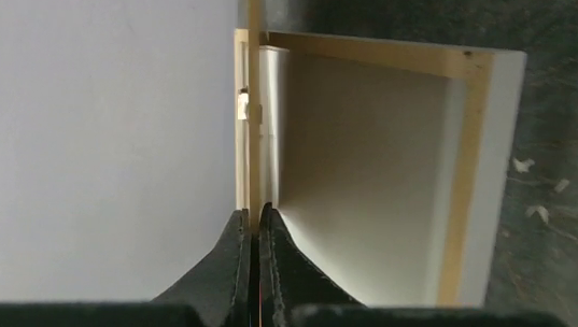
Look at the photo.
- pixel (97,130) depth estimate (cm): 69.9
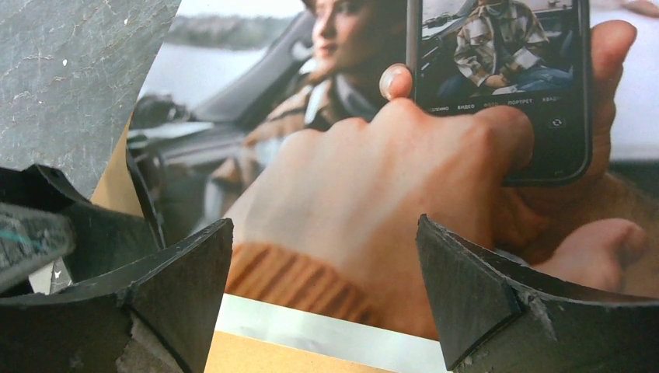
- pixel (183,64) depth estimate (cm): 23.5
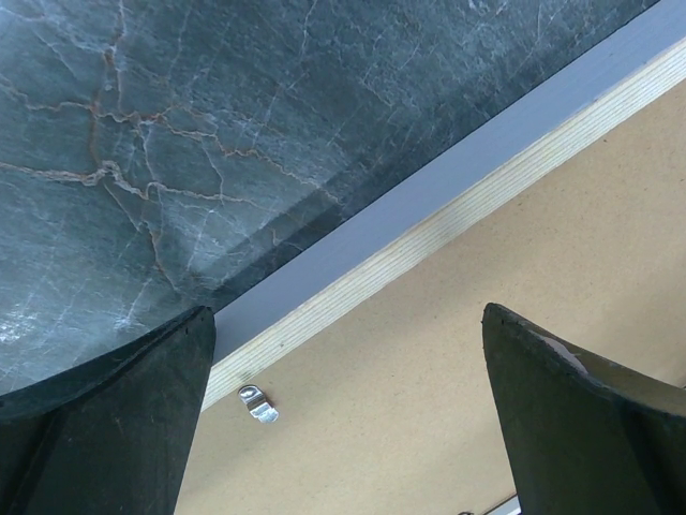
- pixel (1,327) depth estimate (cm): 13.6
